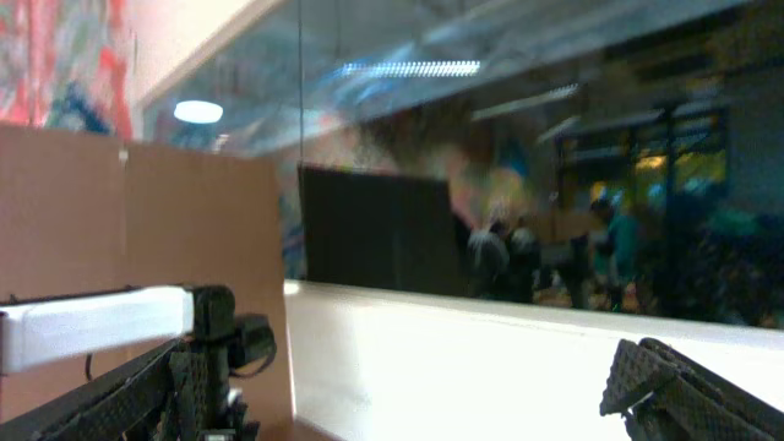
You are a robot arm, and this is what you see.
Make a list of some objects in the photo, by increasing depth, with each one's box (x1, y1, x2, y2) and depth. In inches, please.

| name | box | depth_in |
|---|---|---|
| brown cardboard panel | [0, 126, 125, 420] | 34.8 |
| brown cardboard panel | [123, 145, 293, 426] | 41.8 |
| black monitor | [300, 167, 466, 295] | 53.3 |
| long ceiling light | [472, 85, 579, 121] | 54.3 |
| long ceiling light | [341, 61, 481, 77] | 71.5 |
| round ceiling light | [174, 100, 223, 124] | 99.2 |

